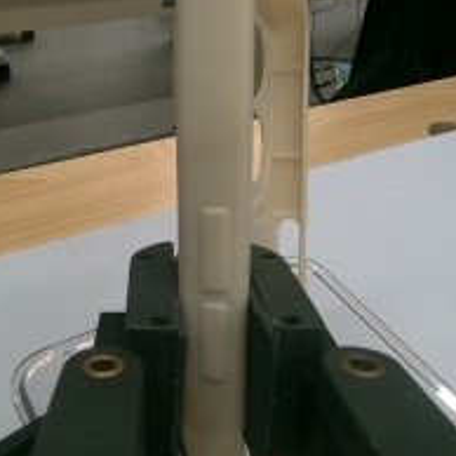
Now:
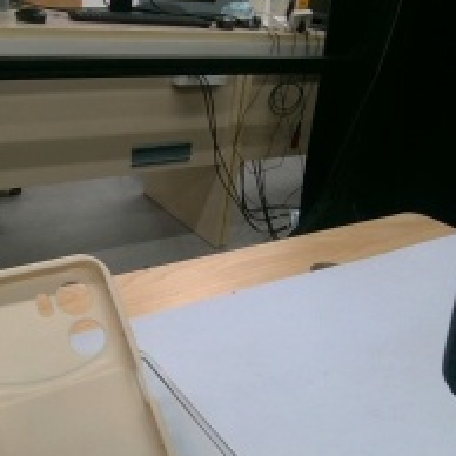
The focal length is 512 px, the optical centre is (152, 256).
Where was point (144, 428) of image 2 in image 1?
hidden
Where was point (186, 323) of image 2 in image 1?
hidden
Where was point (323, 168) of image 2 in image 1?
[387, 10]
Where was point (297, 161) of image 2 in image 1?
[353, 1]
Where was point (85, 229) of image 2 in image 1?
[107, 81]
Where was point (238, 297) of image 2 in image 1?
[355, 167]
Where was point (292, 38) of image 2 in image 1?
out of view
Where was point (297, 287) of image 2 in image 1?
[427, 155]
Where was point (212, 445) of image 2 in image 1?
hidden
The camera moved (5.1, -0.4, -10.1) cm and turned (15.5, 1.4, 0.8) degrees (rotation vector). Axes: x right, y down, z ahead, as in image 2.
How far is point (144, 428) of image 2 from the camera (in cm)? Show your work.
Match in image 1: hidden, so can't triangulate
Depth ≈ 23.8 cm
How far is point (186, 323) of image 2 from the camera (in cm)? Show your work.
Match in image 1: hidden, so can't triangulate
Depth ≈ 40.9 cm
